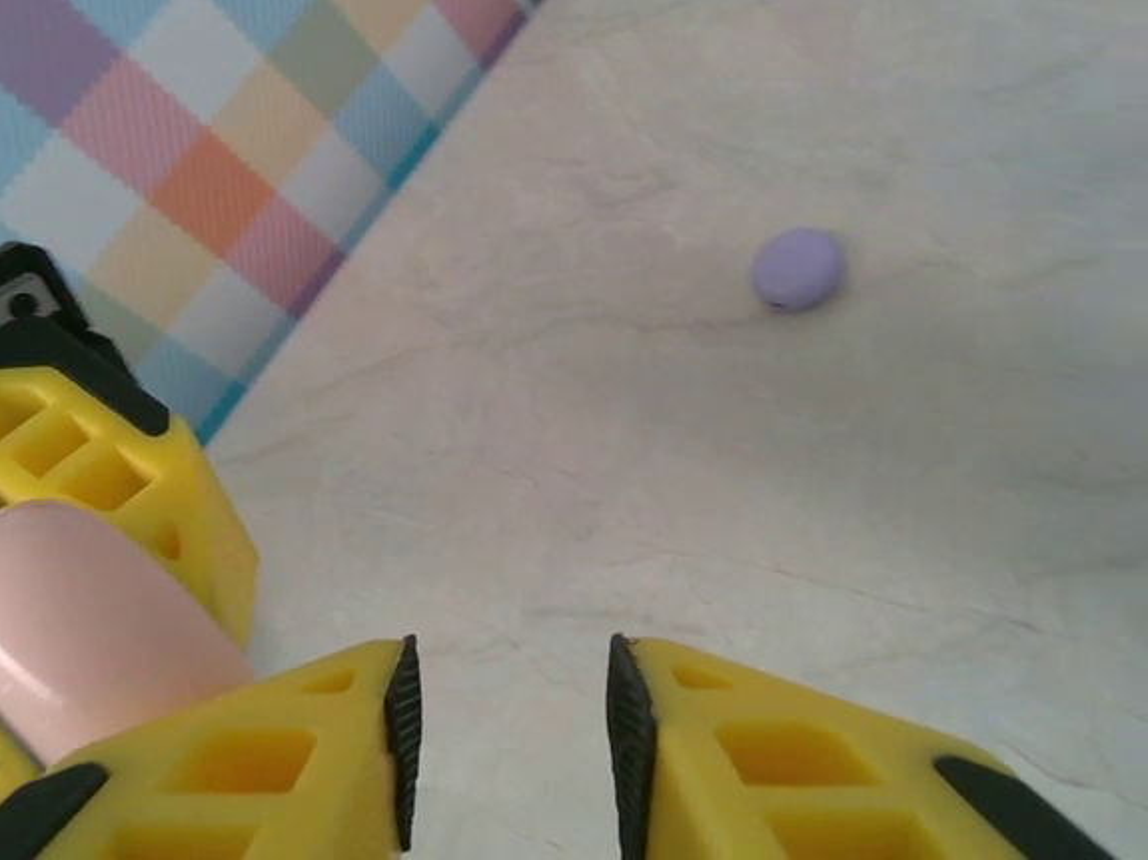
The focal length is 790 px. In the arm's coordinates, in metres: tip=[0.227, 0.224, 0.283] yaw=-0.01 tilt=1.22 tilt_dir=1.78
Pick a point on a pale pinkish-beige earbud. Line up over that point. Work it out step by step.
Pale pinkish-beige earbud: at (80, 641)
Going straight down, the gripper lands: below the image
Error right in the image ≈ -0.035 m
Error up in the image ≈ 0.001 m
Image right, in the arm's axes = (cos(yaw), sin(yaw)) = (cos(-0.01), sin(-0.01)) = (1.000, -0.010)
Image up, in the arm's axes = (-sin(yaw), cos(yaw)) = (0.010, 1.000)
Move = error right * image right + error up * image up = -0.035 * (1.000, -0.010) + 0.001 * (0.010, 1.000) = (-0.035, 0.001) m
New position = tip + move = (0.227, 0.224) + (-0.035, 0.001) = (0.192, 0.225) m
Distance to move = sqrt((-0.035)^2 + 0.001^2) = 0.035 m
Already lined up (within 0.02 m)? 0.035 >= 0.02, so no
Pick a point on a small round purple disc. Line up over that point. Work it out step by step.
Small round purple disc: at (799, 266)
Going straight down, the gripper lands: below the image
Error right in the image ≈ 0.034 m
Error up in the image ≈ 0.290 m
Image right, in the arm's axes = (cos(yaw), sin(yaw)) = (cos(-0.01), sin(-0.01)) = (1.000, -0.010)
Image up, in the arm's axes = (-sin(yaw), cos(yaw)) = (0.010, 1.000)
Move = error right * image right + error up * image up = 0.034 * (1.000, -0.010) + 0.290 * (0.010, 1.000) = (0.037, 0.290) m
New position = tip + move = (0.227, 0.224) + (0.037, 0.290) = (0.264, 0.514) m
Distance to move = sqrt(0.037^2 + 0.290^2) = 0.292 m
Already lined up (within 0.02 m)? 0.292 >= 0.02, so no
